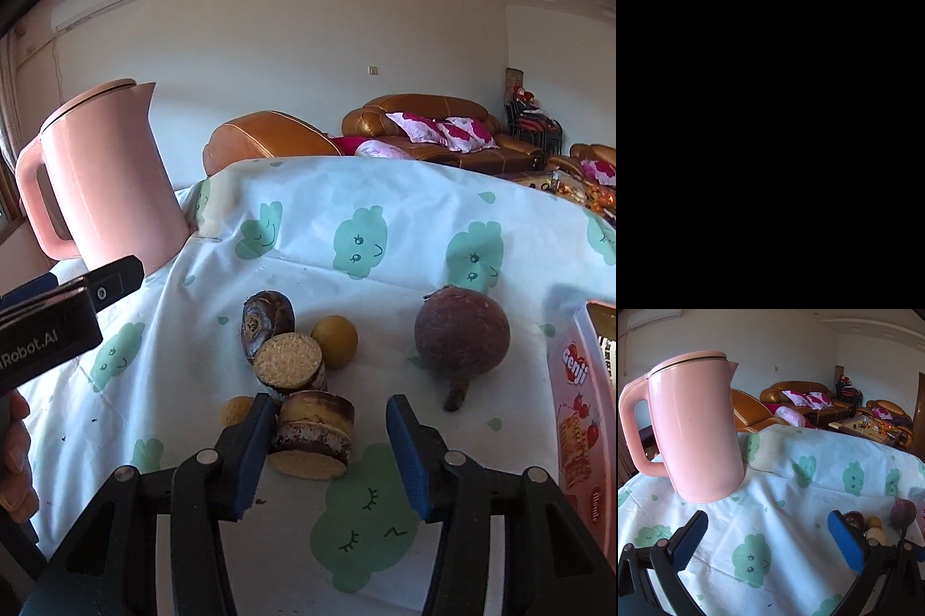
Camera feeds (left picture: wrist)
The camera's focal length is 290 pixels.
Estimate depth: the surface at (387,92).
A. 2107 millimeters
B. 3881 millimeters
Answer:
A
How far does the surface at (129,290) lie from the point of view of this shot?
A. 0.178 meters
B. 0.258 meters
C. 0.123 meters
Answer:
C
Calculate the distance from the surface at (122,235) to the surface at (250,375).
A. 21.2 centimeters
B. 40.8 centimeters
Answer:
A
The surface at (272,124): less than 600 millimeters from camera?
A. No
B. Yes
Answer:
A
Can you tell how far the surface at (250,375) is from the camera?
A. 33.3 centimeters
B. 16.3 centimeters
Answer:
B
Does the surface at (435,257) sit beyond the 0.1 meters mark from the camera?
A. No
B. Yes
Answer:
B
